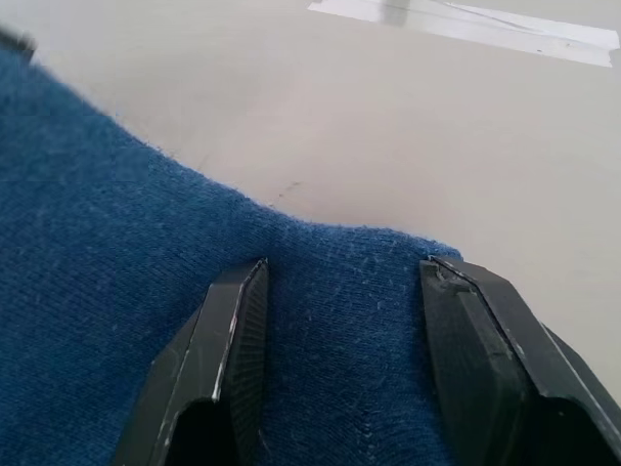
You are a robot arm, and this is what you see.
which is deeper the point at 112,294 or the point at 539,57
point at 539,57
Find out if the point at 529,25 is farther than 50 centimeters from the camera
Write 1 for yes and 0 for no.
0
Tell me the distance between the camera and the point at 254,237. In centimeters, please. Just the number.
9.6
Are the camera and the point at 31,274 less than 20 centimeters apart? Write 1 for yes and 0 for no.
1
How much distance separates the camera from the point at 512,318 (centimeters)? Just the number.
6.6
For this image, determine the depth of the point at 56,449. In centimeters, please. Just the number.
7.8
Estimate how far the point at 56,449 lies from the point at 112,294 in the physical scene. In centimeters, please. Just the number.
3.1
